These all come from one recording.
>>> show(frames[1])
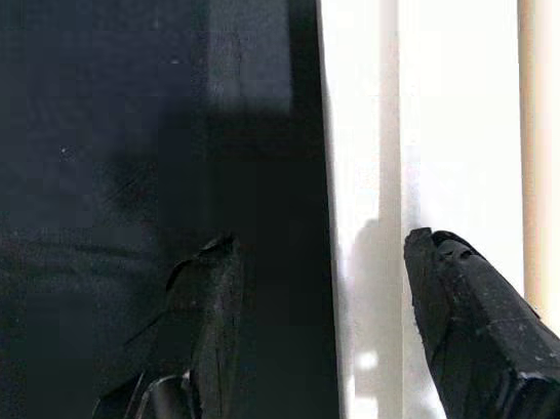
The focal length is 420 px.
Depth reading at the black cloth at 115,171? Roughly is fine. Approximately 5 inches
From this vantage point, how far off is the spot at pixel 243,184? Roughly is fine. Approximately 5 inches
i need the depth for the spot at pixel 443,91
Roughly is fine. Approximately 4 inches
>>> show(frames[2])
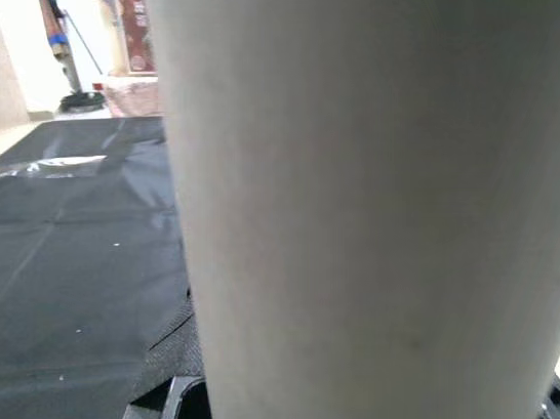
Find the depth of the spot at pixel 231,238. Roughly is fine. Approximately 2 inches
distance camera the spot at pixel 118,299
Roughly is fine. Approximately 14 inches
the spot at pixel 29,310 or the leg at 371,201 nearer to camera The leg at 371,201
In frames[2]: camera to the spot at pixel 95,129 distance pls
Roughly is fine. Approximately 31 inches
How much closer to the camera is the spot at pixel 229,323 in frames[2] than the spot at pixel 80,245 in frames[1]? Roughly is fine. 3 inches
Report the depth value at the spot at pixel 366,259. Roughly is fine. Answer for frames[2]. Approximately 2 inches
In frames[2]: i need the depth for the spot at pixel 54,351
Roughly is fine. Approximately 12 inches
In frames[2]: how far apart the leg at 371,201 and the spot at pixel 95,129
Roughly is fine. Approximately 34 inches
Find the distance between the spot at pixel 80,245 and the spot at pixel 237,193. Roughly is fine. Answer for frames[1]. Approximately 2 inches
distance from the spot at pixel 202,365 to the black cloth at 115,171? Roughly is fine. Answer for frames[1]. Approximately 4 inches
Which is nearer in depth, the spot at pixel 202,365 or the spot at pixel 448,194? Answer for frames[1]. The spot at pixel 202,365
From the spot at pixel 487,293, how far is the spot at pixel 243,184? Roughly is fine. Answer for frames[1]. Approximately 3 inches
